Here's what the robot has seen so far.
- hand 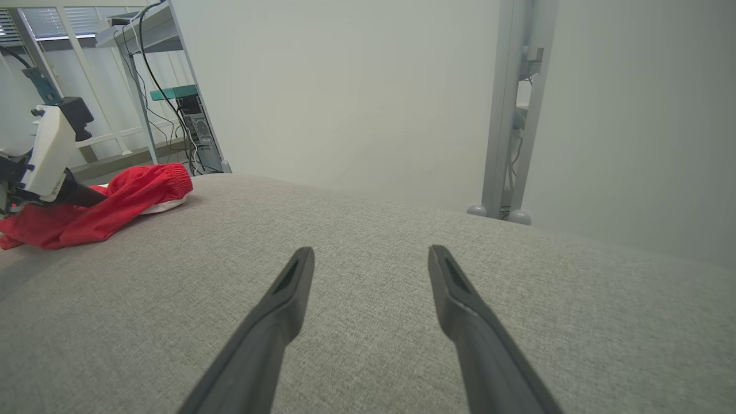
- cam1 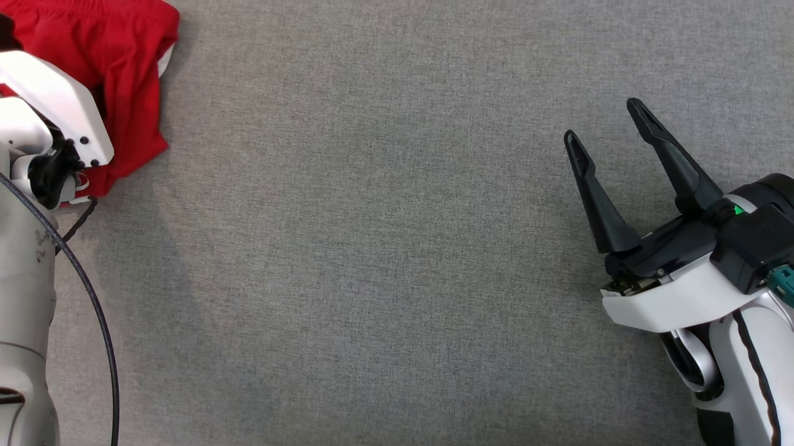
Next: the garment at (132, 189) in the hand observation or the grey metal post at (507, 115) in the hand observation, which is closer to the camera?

garment

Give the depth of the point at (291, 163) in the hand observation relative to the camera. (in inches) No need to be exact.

33

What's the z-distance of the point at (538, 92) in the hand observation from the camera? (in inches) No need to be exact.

16

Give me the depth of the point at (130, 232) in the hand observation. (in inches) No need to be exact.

12

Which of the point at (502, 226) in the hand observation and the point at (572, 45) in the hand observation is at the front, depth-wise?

point at (502, 226) in the hand observation

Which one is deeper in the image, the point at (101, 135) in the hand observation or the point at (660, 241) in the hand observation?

point at (101, 135) in the hand observation

